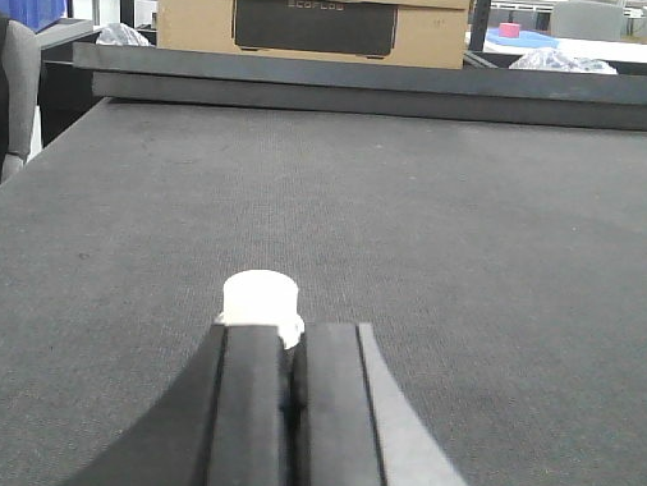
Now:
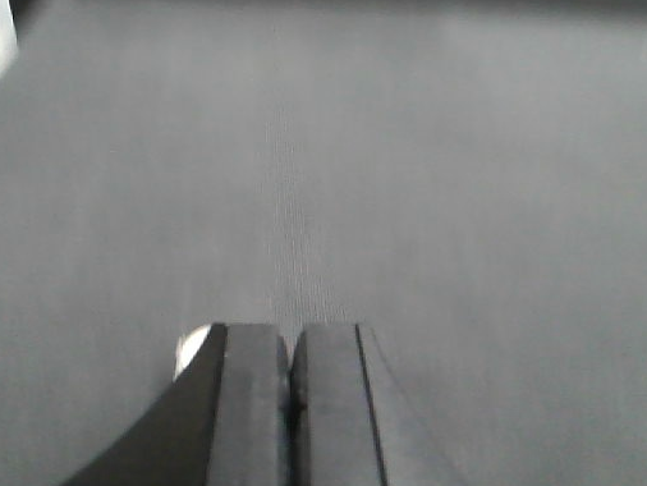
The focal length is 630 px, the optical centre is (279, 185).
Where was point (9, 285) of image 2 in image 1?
[25, 309]
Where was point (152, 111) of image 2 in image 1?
[179, 184]
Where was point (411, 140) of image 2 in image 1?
[439, 208]
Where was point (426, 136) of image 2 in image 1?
[454, 205]
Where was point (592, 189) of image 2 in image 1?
[634, 248]
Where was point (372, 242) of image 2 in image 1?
[407, 285]
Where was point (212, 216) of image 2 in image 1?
[239, 261]
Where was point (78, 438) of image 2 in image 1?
[88, 441]
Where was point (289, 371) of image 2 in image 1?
on the gripper
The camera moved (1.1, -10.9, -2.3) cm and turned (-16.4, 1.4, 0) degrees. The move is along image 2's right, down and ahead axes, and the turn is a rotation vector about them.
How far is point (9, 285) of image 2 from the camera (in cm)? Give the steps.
In image 1: (25, 309)
Lens distortion: small
With the camera's turn undone = (25, 309) rotated by (16.4, -1.4, 0) degrees = (11, 127)
Shift in y = 127 - 285 = -158 px
Pixels from centre = 127 - 185 = -58 px
Depth = (focal length × move down - pixels from centre × move ahead) / shift = (630 × (-10.9) - (-58) × (-2.3)) / (-158) = (-6867 - 133.4) / (-158) = -7000.4 / (-158) = 44.3 cm
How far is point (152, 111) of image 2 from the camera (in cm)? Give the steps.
In image 1: (179, 184)
Lens distortion: small
With the camera's turn undone = (179, 184) rotated by (16.4, -1.4, 0) degrees = (158, -2)
Shift in y = -2 - 111 = -113 px
Pixels from centre = -2 - 185 = -187 px
Depth = (focal length × move down - pixels from centre × move ahead) / shift = (630 × (-10.9) - (-187) × (-2.3)) / (-113) = (-6867 - 430.1) / (-113) = -7297.1 / (-113) = 64.6 cm
